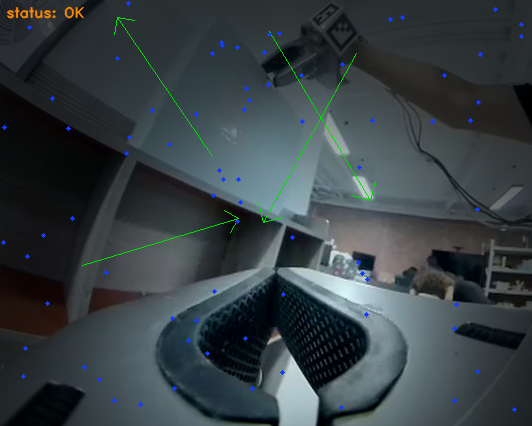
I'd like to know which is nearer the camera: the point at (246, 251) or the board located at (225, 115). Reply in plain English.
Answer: the board located at (225, 115)
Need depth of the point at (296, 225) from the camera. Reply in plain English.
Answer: Somewhere near 0.472 m.
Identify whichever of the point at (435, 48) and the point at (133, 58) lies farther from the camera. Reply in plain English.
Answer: Probably the point at (435, 48).
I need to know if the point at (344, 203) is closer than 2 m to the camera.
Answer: No.
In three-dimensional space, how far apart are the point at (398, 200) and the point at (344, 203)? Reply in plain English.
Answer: I'd say 1.388 m.
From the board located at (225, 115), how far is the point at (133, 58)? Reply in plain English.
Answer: About 0.190 m, straight-line.
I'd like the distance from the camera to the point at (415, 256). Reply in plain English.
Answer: Estimated at 4.325 m.
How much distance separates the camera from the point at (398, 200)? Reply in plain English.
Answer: About 4.638 m.
